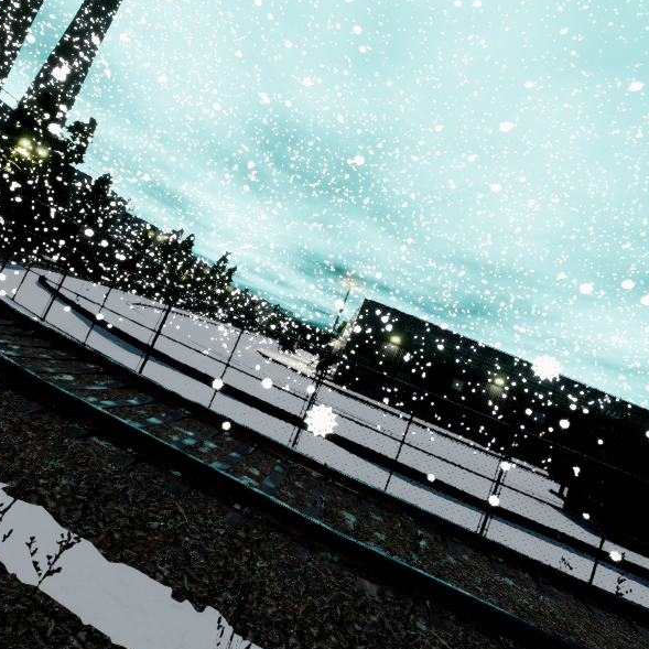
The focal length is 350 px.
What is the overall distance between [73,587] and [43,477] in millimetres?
1278

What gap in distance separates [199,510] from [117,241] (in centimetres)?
4063

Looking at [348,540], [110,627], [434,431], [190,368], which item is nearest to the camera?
[110,627]

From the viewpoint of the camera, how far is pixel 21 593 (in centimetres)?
214

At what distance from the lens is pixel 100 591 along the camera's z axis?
2.39m

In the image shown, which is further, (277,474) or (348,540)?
(277,474)

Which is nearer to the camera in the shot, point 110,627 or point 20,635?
point 20,635

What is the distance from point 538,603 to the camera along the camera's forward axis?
4610mm

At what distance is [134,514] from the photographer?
3177 mm

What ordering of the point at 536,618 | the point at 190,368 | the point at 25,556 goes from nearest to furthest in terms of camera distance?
the point at 25,556
the point at 536,618
the point at 190,368

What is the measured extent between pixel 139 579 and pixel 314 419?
6.08 ft

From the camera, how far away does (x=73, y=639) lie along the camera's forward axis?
200 cm

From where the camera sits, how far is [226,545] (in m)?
3.22

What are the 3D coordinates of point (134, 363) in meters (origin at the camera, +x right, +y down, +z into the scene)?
(-4.91, 1.00, 9.15)

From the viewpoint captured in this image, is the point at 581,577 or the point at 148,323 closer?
the point at 581,577

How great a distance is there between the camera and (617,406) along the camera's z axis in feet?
99.5

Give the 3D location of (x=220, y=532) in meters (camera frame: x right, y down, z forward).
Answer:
(-0.96, 1.94, 3.34)

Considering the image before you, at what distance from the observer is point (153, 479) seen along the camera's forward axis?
374 cm

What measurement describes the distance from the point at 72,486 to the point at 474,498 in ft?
29.8

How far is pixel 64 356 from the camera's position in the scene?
6.59 m

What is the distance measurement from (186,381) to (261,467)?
5.00m

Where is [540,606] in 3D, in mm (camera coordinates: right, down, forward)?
(2704, 3531, 4543)

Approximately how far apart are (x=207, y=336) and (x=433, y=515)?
26071 mm
